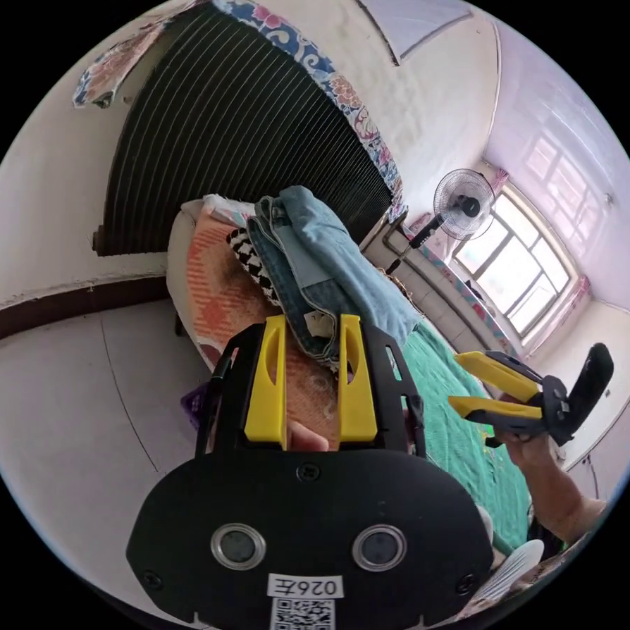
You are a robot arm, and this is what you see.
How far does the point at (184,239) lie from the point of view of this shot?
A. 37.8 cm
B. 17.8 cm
A

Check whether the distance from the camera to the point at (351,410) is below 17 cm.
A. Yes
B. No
A

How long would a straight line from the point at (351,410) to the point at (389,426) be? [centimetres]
1.5 cm

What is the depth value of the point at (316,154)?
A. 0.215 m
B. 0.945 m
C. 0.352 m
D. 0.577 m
D

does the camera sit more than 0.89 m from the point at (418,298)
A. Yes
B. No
A

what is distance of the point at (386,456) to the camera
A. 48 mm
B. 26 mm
A

